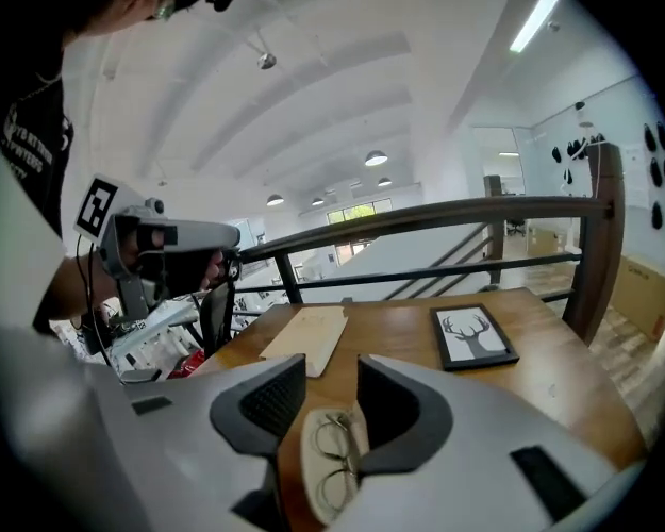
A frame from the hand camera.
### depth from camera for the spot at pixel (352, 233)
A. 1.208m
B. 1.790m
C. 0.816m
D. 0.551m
D.

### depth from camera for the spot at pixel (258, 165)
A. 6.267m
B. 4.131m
B.

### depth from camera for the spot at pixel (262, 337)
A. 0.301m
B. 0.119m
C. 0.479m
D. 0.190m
C.

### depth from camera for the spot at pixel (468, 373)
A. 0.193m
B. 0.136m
A.

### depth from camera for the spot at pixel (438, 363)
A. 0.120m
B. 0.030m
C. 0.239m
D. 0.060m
C.

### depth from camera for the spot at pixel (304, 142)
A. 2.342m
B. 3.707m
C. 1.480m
B.

